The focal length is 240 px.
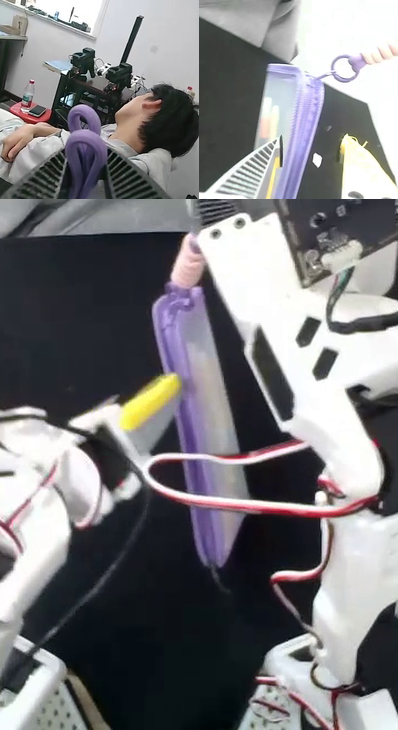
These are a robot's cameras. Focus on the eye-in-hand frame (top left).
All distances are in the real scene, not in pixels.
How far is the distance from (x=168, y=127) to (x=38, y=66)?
203.1 cm

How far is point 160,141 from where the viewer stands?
689mm

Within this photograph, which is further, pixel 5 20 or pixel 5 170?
pixel 5 20

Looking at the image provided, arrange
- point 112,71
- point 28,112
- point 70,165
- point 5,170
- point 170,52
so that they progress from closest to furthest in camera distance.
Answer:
point 70,165 → point 5,170 → point 112,71 → point 28,112 → point 170,52

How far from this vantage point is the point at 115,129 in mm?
763

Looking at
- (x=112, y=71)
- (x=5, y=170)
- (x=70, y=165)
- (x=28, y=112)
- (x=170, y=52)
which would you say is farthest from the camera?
(x=170, y=52)

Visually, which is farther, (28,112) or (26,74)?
(26,74)

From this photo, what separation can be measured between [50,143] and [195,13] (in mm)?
1737

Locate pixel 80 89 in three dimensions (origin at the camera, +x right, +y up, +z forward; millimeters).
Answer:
(-104, 56, 1302)

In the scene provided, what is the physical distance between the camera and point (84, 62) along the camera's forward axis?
4.172 feet

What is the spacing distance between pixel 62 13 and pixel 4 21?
2.142ft

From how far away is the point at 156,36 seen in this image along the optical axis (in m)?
2.029

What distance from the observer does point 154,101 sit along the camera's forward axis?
71.8 cm

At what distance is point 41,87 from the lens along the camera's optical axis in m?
2.524

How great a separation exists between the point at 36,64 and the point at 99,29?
2.515ft

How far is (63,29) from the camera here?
91.39 inches

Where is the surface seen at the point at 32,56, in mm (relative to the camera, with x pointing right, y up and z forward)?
(-696, 441, 2494)

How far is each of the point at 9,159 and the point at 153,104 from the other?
1.477 feet

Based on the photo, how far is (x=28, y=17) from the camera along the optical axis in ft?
7.943

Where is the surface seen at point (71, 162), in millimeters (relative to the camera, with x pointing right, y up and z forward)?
(-13, -30, 113)

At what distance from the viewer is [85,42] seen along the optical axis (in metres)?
2.270

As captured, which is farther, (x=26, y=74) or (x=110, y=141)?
(x=26, y=74)

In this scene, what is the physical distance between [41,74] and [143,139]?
6.503ft
